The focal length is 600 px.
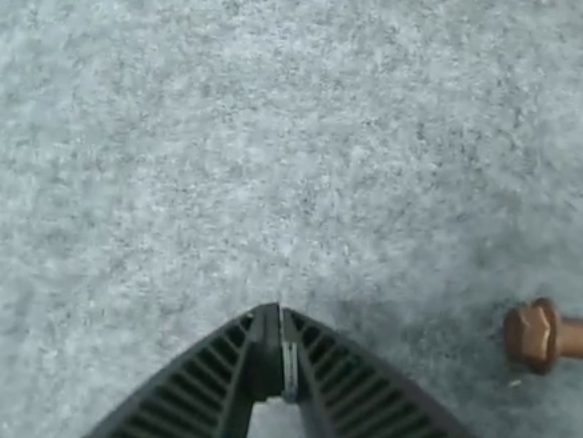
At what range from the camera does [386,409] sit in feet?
0.30

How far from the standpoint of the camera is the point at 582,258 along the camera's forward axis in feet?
0.58

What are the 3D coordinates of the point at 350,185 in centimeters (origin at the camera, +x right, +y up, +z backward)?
(1.9, 1.1, -19.1)

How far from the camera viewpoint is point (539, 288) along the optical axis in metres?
0.17

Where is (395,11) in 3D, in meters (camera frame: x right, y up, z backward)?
(0.039, 0.077, -0.222)

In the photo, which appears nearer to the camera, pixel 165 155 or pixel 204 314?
pixel 204 314

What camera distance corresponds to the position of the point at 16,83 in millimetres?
211

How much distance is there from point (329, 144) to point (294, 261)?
0.140ft

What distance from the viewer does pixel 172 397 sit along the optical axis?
9.8cm

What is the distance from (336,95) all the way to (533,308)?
3.76 inches

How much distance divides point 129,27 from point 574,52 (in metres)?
0.16

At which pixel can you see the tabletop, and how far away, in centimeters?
(95, 100), 20.7 centimeters

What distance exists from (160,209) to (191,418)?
0.341ft

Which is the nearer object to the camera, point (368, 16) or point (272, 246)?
point (272, 246)

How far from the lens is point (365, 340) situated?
170mm

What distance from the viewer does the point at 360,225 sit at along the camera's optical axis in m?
0.18

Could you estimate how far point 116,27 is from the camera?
0.22 m
